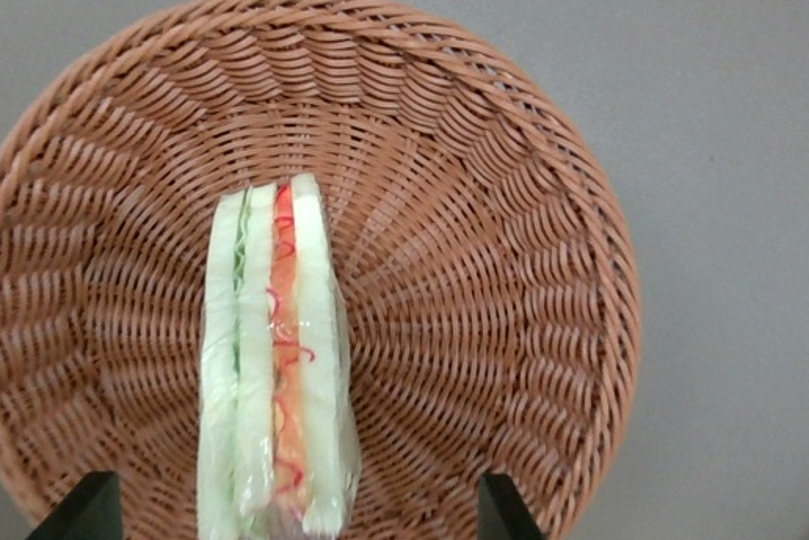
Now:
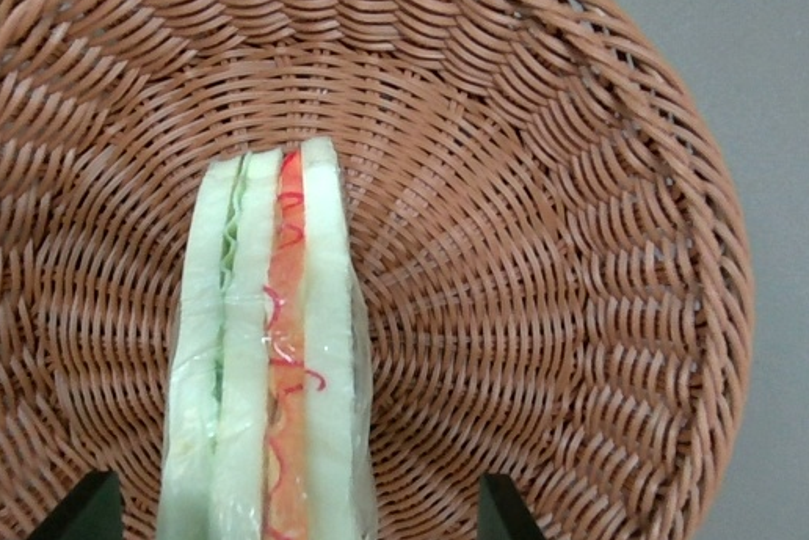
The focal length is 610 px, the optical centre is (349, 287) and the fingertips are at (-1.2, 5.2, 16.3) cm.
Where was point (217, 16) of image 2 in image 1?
[222, 84]
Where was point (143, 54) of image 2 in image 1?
[166, 114]
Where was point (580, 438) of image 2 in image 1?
[525, 402]
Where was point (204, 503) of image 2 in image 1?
[231, 440]
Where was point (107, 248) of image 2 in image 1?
[141, 266]
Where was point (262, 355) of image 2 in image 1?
[268, 338]
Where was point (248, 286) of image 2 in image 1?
[255, 288]
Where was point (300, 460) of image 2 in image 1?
[298, 409]
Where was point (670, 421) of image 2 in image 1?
[586, 381]
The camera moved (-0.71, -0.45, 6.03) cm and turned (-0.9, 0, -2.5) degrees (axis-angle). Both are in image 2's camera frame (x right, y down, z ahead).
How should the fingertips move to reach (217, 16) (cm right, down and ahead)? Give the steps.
In image 1: (222, 84)
Lens distortion: small
With the camera's turn undone = (222, 84) rotated by (0.9, 0, 2.5) degrees = (231, 68)
Disparity in y = 68 - 16 = 52 px
Pixels from centre = 68 - 287 = -219 px
Depth = (focal length * move down - pixels from centre * move ahead) / disparity = (610 * (-0.45) - (-219) * 6.03) / 52 = (-274.5 - (-1320.57)) / 52 = 1046.07 / 52 = 20.1 cm
Right of the camera = (x - centre x) * depth / focal length = (217 - 349) * 20.1 / 610 = -4.3 cm
Down from the camera = (y - centre y) * depth / focal length = (16 - 287) * 20.1 / 610 = -8.9 cm
Offset = (right, down, depth) - fingertips = (-4.3, -8.9, 20.1) - (-1.2, 5.2, 16.3) = (-3.1, -14.1, 3.8) cm
Is that point where the fingertips would close? no
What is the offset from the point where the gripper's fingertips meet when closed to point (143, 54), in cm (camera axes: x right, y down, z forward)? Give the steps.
In image 1: (166, 114)
Lens distortion: small
With the camera's turn undone = (166, 114) rotated by (0.9, 0, 2.5) degrees = (173, 96)
Disparity in y = 96 - 54 = 42 px
Pixels from centre = 96 - 287 = -191 px
Depth = (focal length * move down - pixels from centre * move ahead) / disparity = (610 * (-0.45) - (-191) * 6.03) / 42 = (-274.5 - (-1151.73)) / 42 = 877.23 / 42 = 20.9 cm
Right of the camera = (x - centre x) * depth / focal length = (143 - 349) * 20.9 / 610 = -7.1 cm
Down from the camera = (y - centre y) * depth / focal length = (54 - 287) * 20.9 / 610 = -8.0 cm
Offset = (right, down, depth) - fingertips = (-7.1, -8.0, 20.9) - (-1.2, 5.2, 16.3) = (-5.9, -13.2, 4.6) cm
Is that point where the fingertips would close? no
